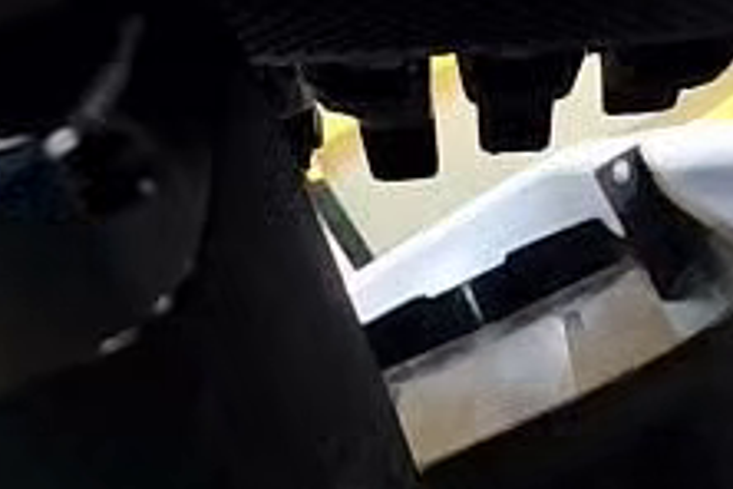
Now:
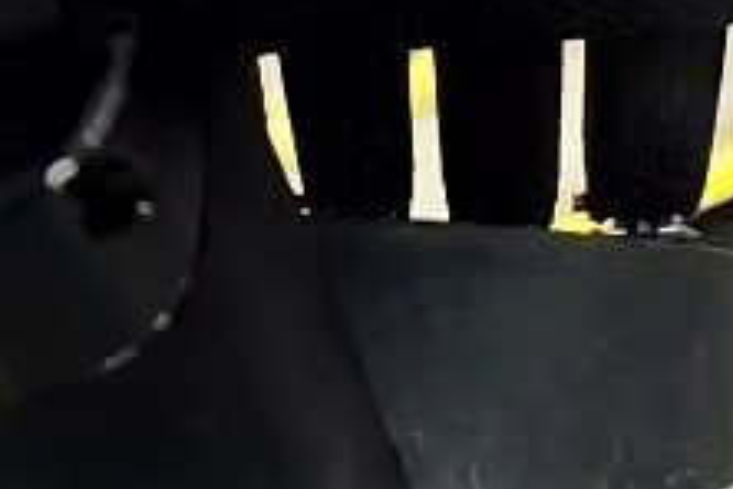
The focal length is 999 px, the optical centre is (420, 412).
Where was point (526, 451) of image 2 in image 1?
moved
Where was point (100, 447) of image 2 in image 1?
on the gripper
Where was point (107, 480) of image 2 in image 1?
on the gripper
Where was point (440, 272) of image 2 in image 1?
moved
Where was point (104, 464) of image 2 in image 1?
on the gripper
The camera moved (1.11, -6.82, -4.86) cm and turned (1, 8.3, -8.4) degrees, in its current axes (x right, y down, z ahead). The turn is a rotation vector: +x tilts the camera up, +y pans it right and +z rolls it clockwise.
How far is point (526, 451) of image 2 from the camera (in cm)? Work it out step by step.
Match in image 1: it moved, so can't triangulate
Depth ≈ 8.2 cm
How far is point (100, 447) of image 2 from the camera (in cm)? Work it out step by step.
Match in image 1: it moves with the camera, so can't triangulate
Depth ≈ 6.4 cm
